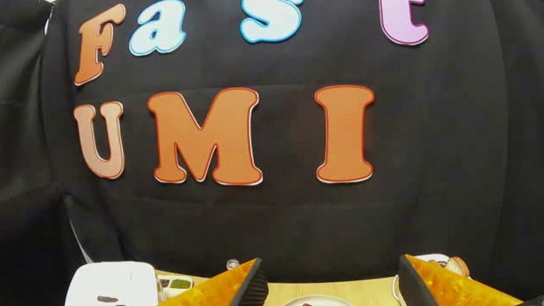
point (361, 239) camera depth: 75.8 cm
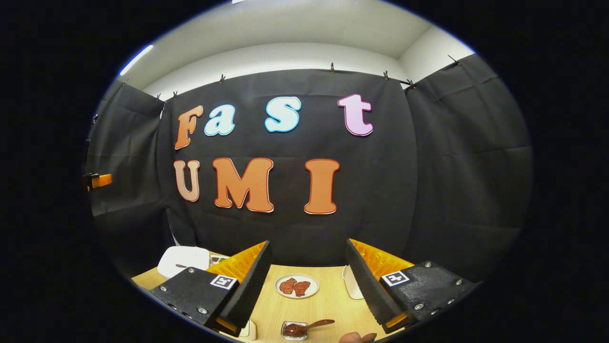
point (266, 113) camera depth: 73.3 cm
